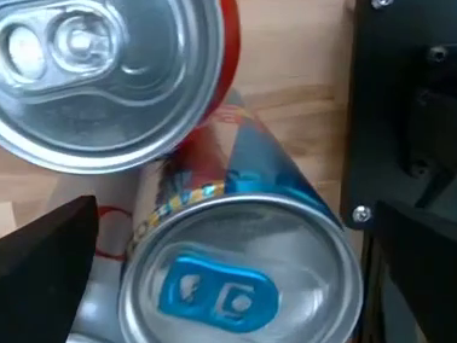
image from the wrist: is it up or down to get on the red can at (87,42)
Up
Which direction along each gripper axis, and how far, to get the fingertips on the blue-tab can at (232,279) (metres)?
0.006 m left; 0.000 m down; 0.028 m back
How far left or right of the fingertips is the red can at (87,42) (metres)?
0.034 m left
